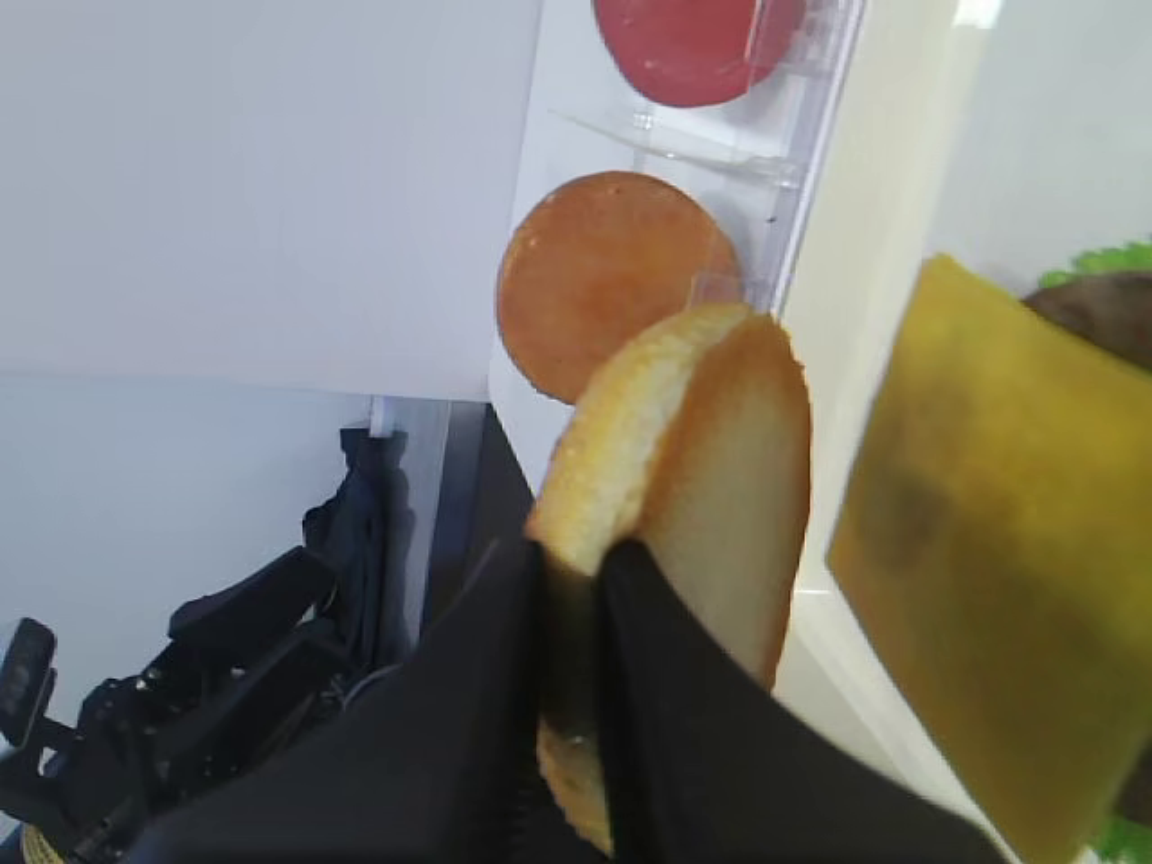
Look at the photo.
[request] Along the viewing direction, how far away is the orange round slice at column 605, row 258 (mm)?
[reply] The orange round slice at column 605, row 258 sits 328 millimetres from the camera.
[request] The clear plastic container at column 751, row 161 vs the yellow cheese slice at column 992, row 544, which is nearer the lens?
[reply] Comparing how far the clear plastic container at column 751, row 161 and the yellow cheese slice at column 992, row 544 are from the camera, the nearer is the yellow cheese slice.
